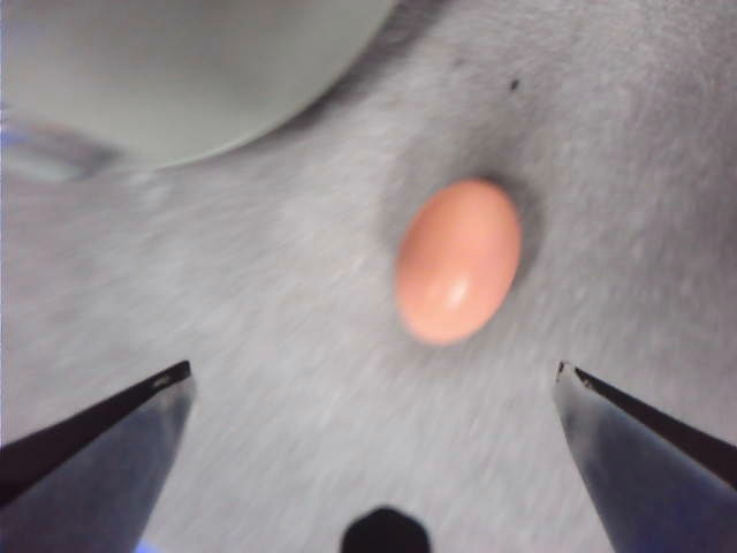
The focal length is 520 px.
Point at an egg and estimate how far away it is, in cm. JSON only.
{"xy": [460, 260], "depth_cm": 17.7}
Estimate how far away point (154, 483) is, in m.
0.110
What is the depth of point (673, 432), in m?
0.096
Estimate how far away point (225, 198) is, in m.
0.233
